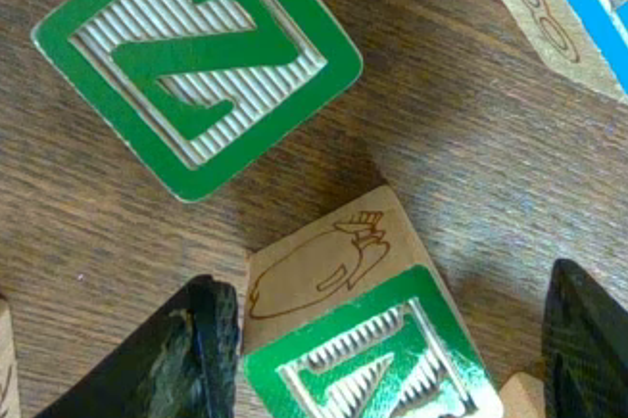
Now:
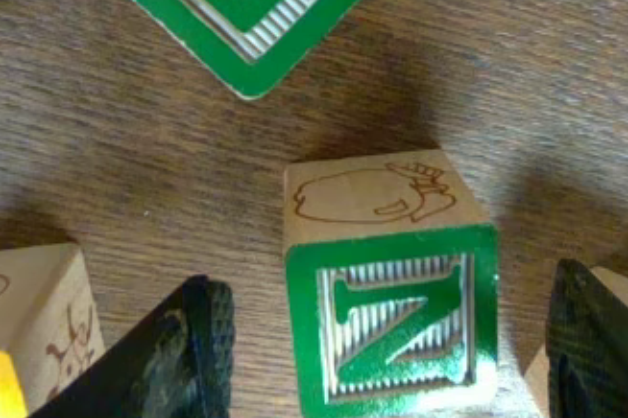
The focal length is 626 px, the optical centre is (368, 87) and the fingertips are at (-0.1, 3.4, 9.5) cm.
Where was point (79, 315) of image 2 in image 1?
out of view
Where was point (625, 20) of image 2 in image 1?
[570, 140]
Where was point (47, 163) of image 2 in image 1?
out of view
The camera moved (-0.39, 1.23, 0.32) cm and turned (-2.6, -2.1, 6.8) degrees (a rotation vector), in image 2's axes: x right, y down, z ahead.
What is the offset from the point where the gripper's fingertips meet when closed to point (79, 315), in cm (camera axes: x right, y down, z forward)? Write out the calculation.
Same point in image 1: out of view, so can't triangulate
Estimated depth ~ 10.8 cm
Right of the camera = (x - centre x) * depth / focal length = (79 - 368) * 10.8 / 626 = -5.0 cm
Down from the camera = (y - centre y) * depth / focal length = (315 - 87) * 10.8 / 626 = 3.9 cm
Offset = (right, down, depth) - fingertips = (-5.0, 3.9, 10.8) - (-0.1, 3.4, 9.5) = (-4.9, 0.5, 1.3) cm
If I closed now, would that point be between the fingertips? maybe
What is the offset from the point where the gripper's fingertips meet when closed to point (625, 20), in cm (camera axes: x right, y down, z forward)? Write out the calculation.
Same point in image 1: (570, 140)
Lens distortion: small
Corrected for the turn = (570, 140) rotated by (2.6, 2.1, -6.8) degrees = (598, 86)
Disparity in y = 86 - 20 = 66 px
Pixels from centre = 86 - 87 = -1 px
Depth = (focal length * move down - pixels from centre * move ahead) / disparity = (626 * 1.23 - (-1) * 0.32) / 66 = (769.98 - (-0.32)) / 66 = 770.3 / 66 = 11.7 cm
Right of the camera = (x - centre x) * depth / focal length = (625 - 368) * 11.7 / 626 = 4.8 cm
Down from the camera = (y - centre y) * depth / focal length = (20 - 87) * 11.7 / 626 = -1.3 cm
Offset = (right, down, depth) - fingertips = (4.8, -1.3, 11.7) - (-0.1, 3.4, 9.5) = (4.9, -4.7, 2.2) cm
If I closed now, would that point be between the fingertips? no
